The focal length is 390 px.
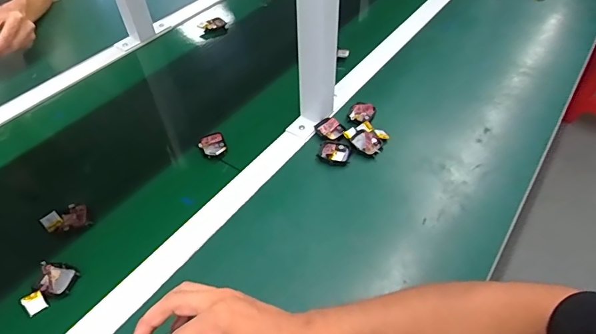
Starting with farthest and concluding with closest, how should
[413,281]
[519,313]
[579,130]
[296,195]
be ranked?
[579,130]
[296,195]
[413,281]
[519,313]

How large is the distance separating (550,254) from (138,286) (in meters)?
0.826

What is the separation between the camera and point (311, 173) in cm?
55.0

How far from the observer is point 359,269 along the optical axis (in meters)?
0.457

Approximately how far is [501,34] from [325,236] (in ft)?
1.878

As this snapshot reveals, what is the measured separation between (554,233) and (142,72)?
0.947 m

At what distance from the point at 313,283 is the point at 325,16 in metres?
0.322

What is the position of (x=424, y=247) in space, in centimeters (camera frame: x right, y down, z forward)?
(15.1, 9.7, 46.9)

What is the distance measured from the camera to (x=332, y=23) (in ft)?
1.640

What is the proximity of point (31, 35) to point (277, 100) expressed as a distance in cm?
50.5

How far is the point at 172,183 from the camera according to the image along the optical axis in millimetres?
550

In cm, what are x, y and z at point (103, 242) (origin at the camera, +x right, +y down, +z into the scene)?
(-23.9, 9.3, 48.4)

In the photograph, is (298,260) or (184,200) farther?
(184,200)

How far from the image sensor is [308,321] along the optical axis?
13.72 inches

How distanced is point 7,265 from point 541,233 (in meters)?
1.354

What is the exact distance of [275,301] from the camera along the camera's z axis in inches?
18.00

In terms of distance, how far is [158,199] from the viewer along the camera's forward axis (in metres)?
0.533

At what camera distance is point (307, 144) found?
0.584 metres

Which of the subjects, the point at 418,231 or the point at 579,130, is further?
the point at 579,130

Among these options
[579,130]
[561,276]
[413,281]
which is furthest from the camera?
[579,130]

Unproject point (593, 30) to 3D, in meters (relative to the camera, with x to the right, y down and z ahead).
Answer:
(0.563, -0.261, 0.749)

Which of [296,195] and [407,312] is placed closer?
[407,312]

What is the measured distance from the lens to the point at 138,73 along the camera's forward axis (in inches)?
33.96
